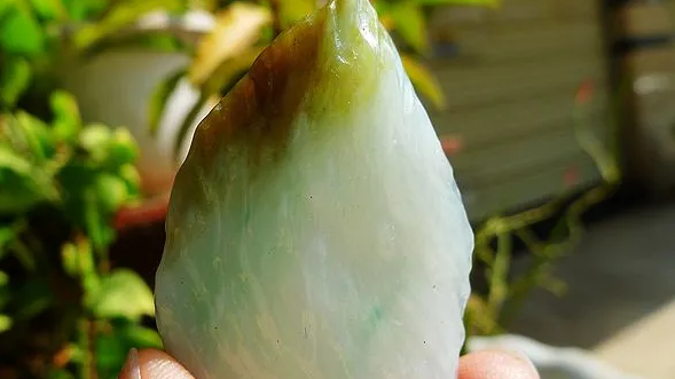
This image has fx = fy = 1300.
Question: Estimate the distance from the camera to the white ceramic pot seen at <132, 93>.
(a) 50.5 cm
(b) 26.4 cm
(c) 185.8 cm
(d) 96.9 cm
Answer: (d) 96.9 cm

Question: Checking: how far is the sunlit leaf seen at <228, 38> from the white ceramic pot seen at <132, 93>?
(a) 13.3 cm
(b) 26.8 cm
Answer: (a) 13.3 cm

